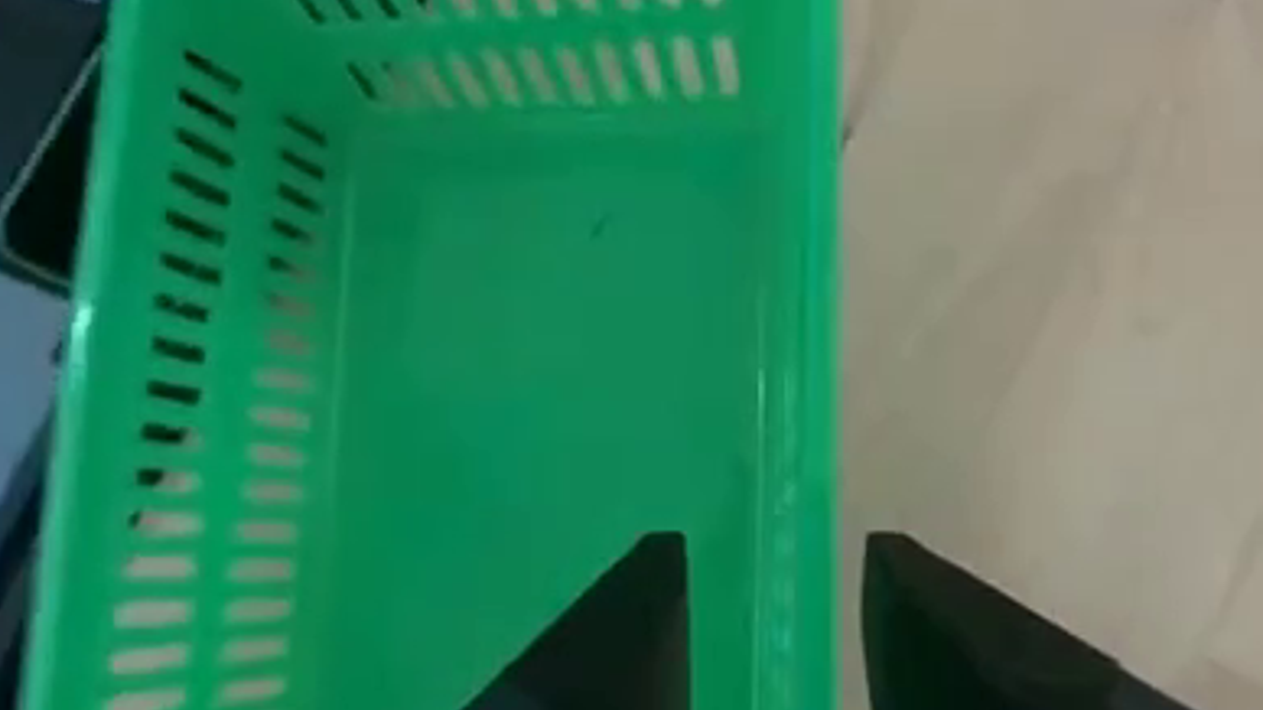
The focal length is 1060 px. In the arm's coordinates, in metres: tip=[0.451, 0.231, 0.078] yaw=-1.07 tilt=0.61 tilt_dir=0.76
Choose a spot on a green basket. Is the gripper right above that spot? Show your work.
Green basket: at (450, 363)
Where the gripper would land: (802, 602)
Offset right in the picture ≈ -0.072 m
Offset up in the picture ≈ 0.051 m
Picture right, in the arm's axes = (cos(yaw), sin(yaw)) = (cos(-1.07), sin(-1.07)) = (0.480, -0.877)
Picture up, in the arm's axes = (-sin(yaw), cos(yaw)) = (0.877, 0.480)
Move = offset right · picture right + offset up · picture up = -0.072 · (0.480, -0.877) + 0.051 · (0.877, 0.480) = (0.010, 0.088) m
Goal = tip + move = (0.451, 0.231) + (0.010, 0.088) = (0.461, 0.319) m
Distance to move = √(0.010² + 0.088²) = 0.089 m
Lined up (within 0.02 m)? 0.089 ≥ 0.02, so no
